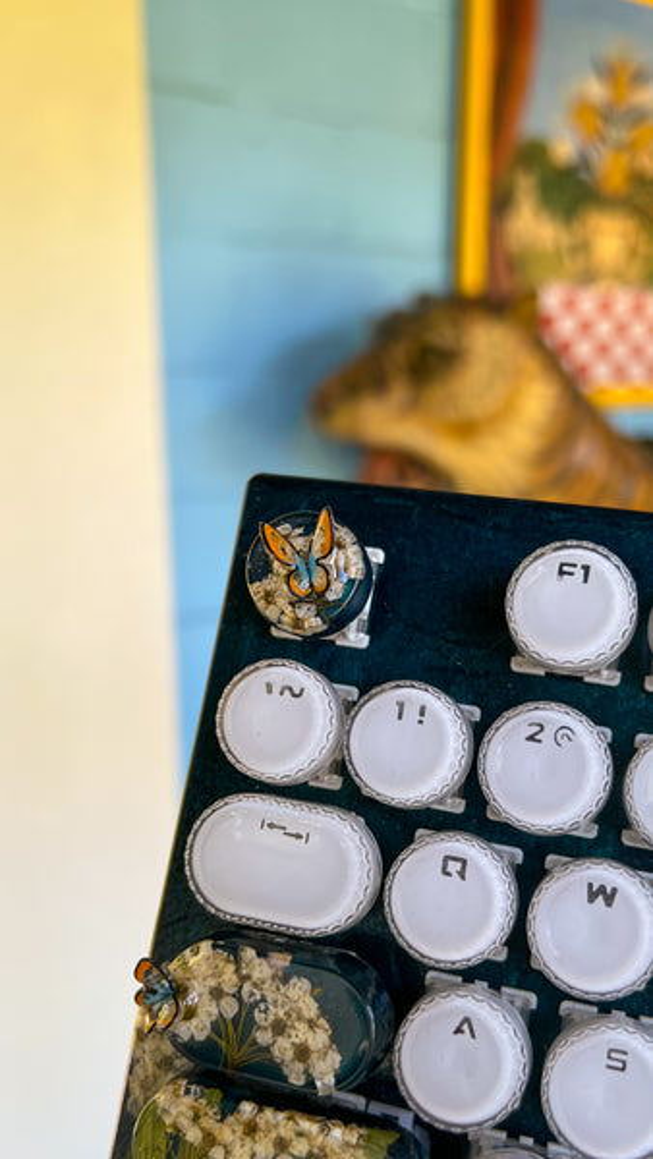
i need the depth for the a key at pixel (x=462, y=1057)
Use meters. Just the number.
0.213
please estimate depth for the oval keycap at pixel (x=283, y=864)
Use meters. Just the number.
0.223
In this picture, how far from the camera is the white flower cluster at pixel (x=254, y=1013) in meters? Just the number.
0.219
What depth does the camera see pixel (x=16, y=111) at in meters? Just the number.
0.400
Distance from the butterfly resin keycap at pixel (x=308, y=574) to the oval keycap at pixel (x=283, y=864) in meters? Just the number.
0.038
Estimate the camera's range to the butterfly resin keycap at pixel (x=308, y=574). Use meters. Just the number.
0.227
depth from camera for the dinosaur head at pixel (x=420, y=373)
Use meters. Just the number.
0.467
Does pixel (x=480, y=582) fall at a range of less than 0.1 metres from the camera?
No.
